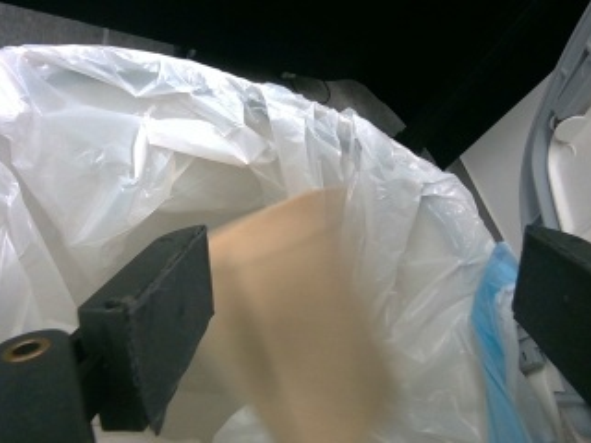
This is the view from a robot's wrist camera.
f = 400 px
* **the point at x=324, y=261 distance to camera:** 17.5 cm.
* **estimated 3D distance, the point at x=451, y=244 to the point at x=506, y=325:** 4.6 cm.
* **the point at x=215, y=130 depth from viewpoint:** 16.0 cm.
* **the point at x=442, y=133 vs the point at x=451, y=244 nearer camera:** The point at x=451, y=244.
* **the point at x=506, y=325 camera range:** 13.5 cm.
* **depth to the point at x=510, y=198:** 147.0 cm.
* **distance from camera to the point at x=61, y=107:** 13.3 cm.
